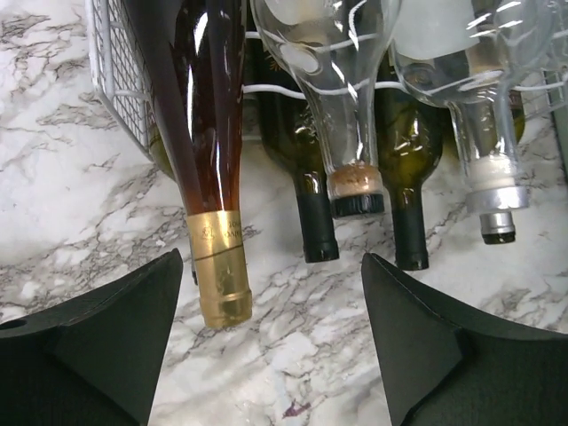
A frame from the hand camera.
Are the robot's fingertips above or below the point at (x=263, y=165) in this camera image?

Below

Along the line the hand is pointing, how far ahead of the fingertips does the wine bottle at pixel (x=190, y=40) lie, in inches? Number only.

3.8

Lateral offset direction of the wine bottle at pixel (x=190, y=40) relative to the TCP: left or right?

left

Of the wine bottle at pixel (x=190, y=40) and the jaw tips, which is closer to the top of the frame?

The wine bottle at pixel (x=190, y=40)

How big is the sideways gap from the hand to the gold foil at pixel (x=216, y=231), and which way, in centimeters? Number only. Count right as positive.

-3.1

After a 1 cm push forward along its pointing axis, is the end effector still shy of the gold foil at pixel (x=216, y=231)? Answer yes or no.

Yes

